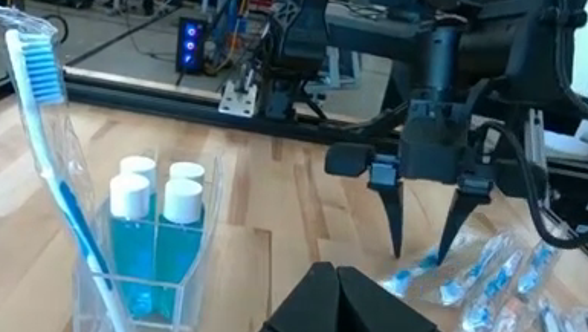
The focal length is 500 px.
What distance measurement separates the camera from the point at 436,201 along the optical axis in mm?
612

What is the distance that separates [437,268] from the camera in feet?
1.488

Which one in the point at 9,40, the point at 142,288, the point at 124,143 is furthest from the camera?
the point at 124,143

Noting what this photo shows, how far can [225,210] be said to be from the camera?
0.485 metres

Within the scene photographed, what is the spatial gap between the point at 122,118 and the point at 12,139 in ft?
0.512

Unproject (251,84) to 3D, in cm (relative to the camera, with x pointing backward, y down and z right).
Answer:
(-74.7, -12.0, -6.4)

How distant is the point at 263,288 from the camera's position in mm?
377

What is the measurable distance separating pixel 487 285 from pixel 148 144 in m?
0.408

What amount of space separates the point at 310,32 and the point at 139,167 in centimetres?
39.6

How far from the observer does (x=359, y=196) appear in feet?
1.908

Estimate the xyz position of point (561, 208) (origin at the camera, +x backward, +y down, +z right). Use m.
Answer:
(-0.777, 0.068, 0.422)

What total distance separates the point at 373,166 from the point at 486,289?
14.8 cm

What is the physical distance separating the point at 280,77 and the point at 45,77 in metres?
0.519

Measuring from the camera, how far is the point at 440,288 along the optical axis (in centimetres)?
42.1

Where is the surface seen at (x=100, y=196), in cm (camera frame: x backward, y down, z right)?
(-46.1, 2.9, -18.2)

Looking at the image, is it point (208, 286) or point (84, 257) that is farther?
point (208, 286)

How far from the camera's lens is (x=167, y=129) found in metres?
0.664

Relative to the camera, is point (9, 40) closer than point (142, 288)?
Yes

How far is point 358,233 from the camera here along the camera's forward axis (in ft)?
1.620

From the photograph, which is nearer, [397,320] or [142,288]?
[397,320]

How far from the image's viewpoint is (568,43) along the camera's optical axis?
14.25 inches

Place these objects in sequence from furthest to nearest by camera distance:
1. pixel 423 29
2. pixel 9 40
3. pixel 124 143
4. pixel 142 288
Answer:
pixel 124 143 → pixel 423 29 → pixel 142 288 → pixel 9 40

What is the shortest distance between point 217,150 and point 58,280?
1.029 feet
